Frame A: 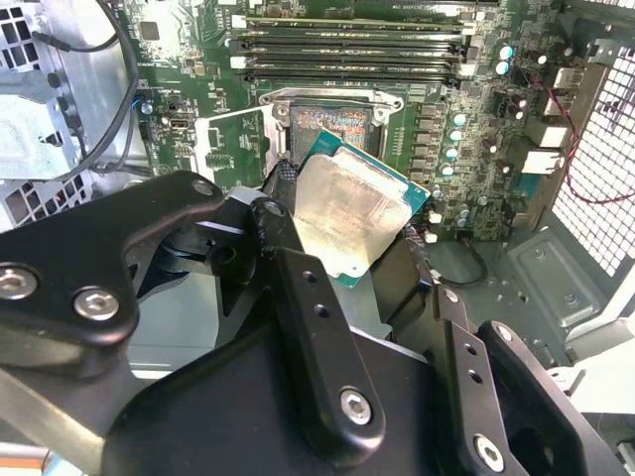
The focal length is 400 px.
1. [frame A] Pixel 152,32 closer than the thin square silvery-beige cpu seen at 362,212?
No.
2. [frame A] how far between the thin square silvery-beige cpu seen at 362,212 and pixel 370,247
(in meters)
They're about 0.014 m apart.
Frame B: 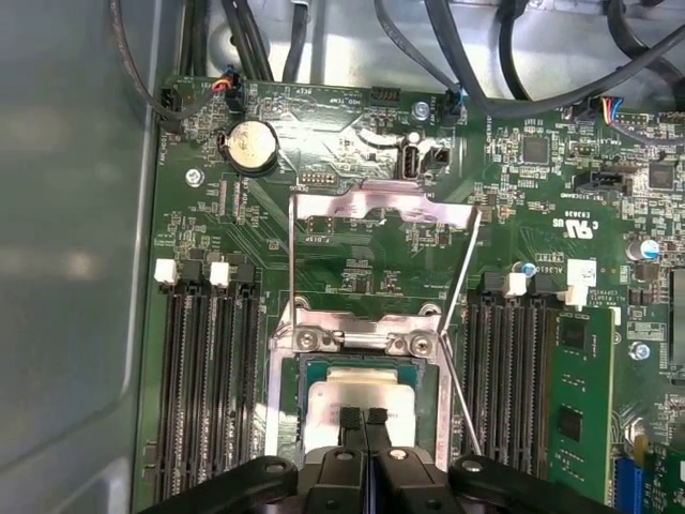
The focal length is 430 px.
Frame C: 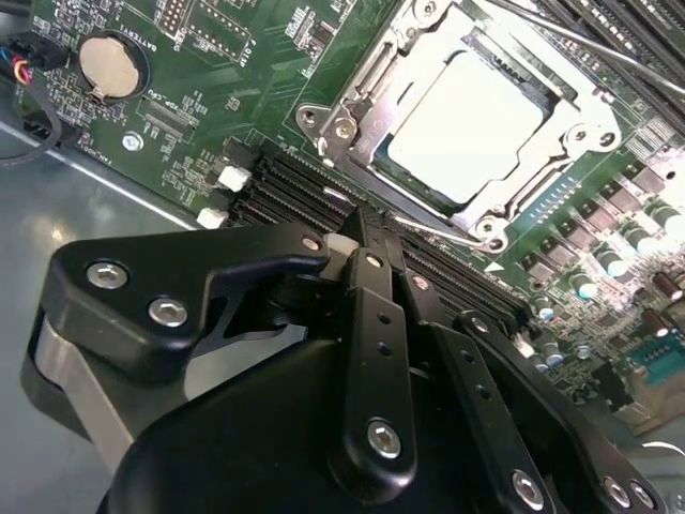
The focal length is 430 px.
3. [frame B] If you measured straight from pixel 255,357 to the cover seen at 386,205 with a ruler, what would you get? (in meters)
Roughly 0.081 m in a straight line.
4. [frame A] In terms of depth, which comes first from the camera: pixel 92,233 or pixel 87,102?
Going with pixel 92,233.
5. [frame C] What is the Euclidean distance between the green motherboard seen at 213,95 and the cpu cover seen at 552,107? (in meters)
approx 0.118 m
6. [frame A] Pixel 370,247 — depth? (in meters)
Pixel 370,247 sits about 0.143 m away.
